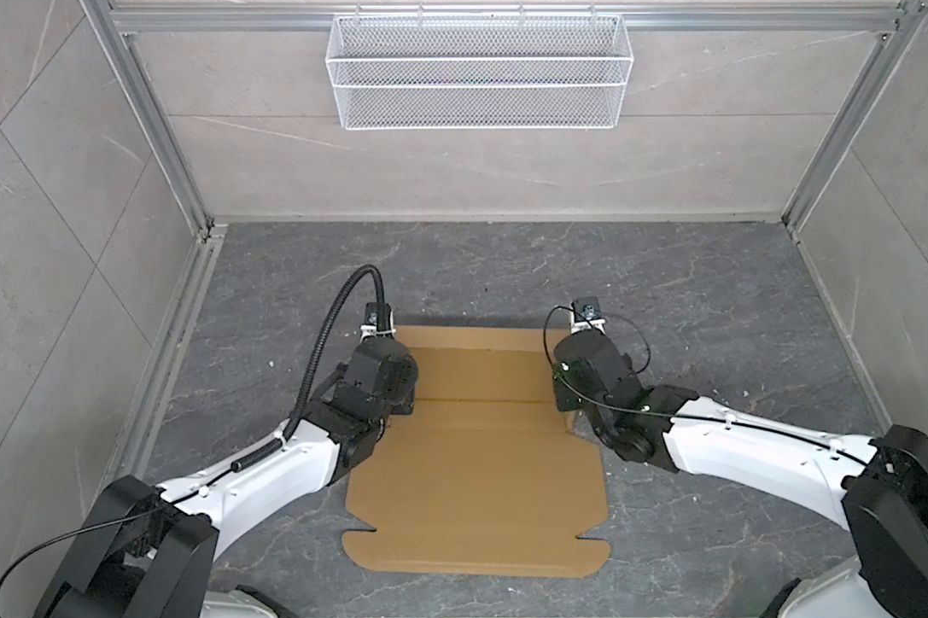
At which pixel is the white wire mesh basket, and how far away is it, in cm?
(379, 70), 91.9 cm
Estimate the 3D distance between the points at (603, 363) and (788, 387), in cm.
50.4
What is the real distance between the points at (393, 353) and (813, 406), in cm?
70.1
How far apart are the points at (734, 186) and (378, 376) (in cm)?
87.3
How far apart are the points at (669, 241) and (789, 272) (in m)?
0.222
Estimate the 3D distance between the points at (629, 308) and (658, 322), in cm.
5.4
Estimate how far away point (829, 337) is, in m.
1.067
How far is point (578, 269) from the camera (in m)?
1.163
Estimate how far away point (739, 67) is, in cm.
102.4
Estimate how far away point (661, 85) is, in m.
1.050
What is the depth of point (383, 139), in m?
1.136
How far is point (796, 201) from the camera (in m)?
1.233
